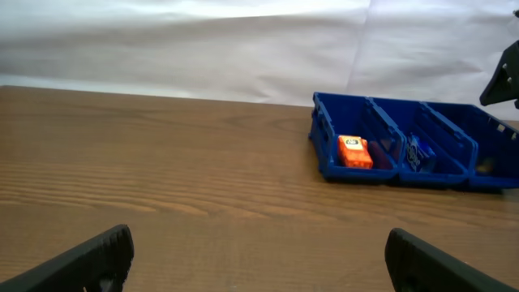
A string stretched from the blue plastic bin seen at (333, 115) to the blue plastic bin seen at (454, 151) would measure 7.6 in.
